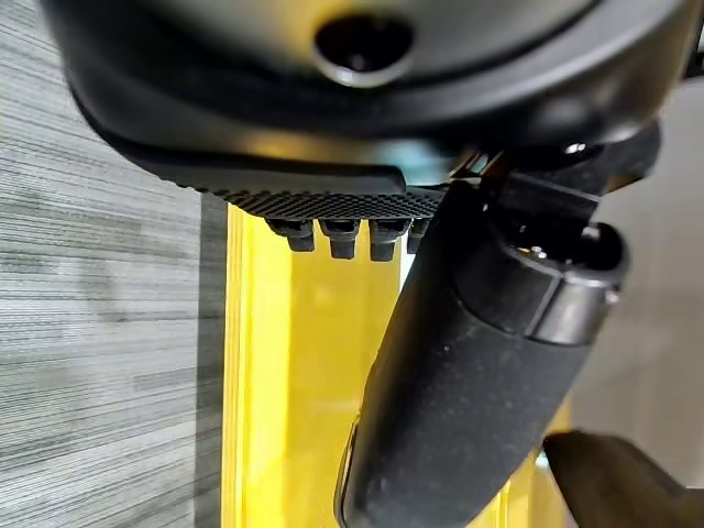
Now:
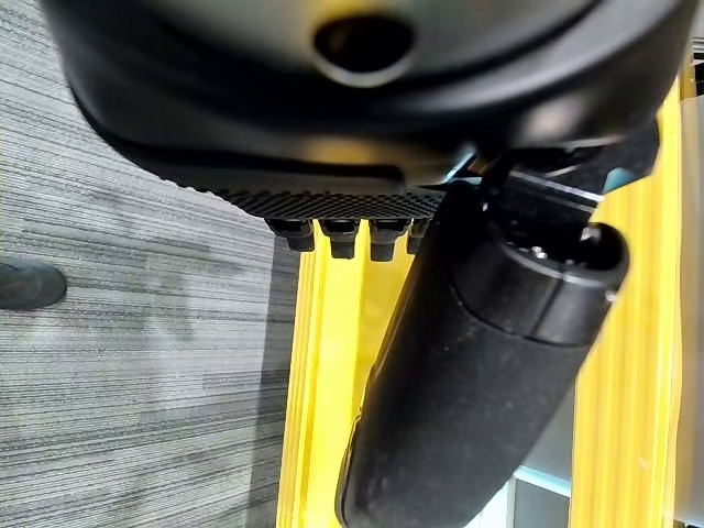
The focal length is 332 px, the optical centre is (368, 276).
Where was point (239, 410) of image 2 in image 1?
[177, 407]
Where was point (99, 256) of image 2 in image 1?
[6, 267]
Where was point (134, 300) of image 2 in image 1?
[50, 309]
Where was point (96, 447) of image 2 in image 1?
[27, 458]
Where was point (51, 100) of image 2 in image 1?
out of view
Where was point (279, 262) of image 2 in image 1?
[207, 258]
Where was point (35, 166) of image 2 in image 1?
out of view
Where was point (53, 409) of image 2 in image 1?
out of view
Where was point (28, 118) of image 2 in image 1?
out of view
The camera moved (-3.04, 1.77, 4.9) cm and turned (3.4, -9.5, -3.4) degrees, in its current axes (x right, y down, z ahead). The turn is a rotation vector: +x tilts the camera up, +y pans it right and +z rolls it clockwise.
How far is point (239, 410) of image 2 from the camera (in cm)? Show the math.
Match in image 1: (177, 407)
Lens distortion: small
With the camera's turn undone = (177, 407) rotated by (-3.4, 9.5, 3.4) degrees = (234, 410)
Shift in x = 234 - 239 = -5 px, too small to triangulate
Estimated depth ≈ 61.4 cm
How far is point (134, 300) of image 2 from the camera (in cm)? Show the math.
Match in image 1: (50, 309)
Lens distortion: small
With the camera's turn undone = (50, 309) rotated by (-3.4, 9.5, 3.4) degrees = (139, 308)
Shift in y = 308 - 300 = 8 px, too small to triangulate
Estimated depth ≈ 50.6 cm
